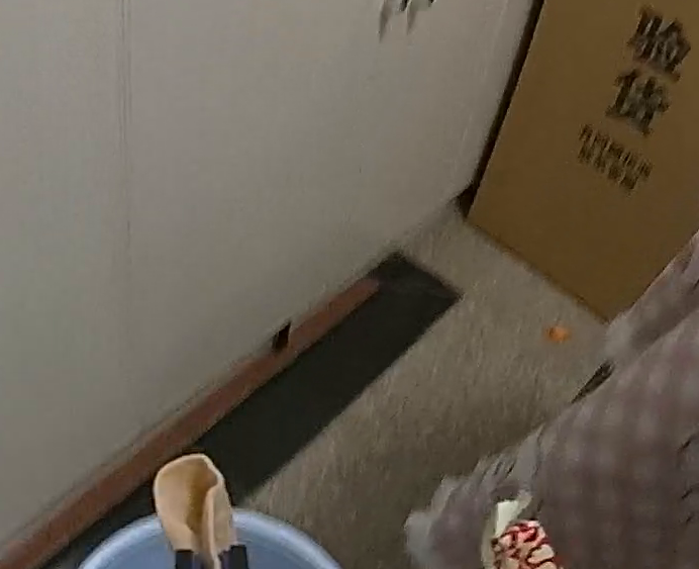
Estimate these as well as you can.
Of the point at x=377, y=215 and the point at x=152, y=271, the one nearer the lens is the point at x=152, y=271.
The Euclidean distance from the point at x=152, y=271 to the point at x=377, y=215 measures 19in.
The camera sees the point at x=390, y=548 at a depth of 30in.
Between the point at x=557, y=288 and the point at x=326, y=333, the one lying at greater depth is the point at x=557, y=288.
